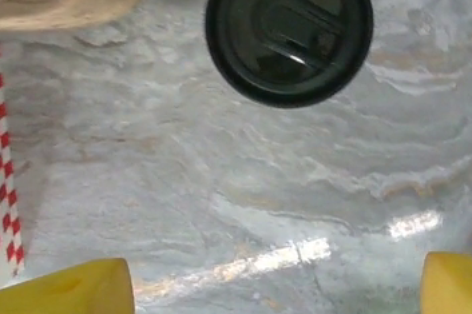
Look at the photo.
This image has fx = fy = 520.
- the coffee horizontal offset from tool tip: right 8 mm
- the coffee distance from lens: 261 mm
